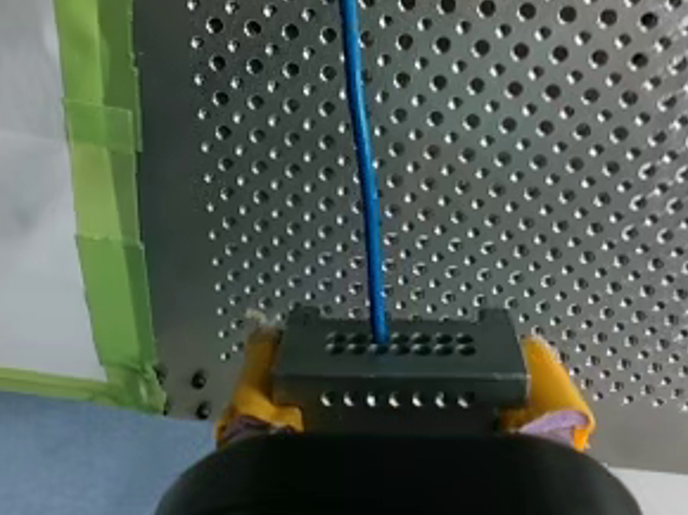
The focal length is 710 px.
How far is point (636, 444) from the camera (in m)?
0.512
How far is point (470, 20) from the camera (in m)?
0.363
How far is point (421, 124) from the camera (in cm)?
39.6
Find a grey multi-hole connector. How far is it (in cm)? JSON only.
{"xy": [428, 383], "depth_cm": 12.5}
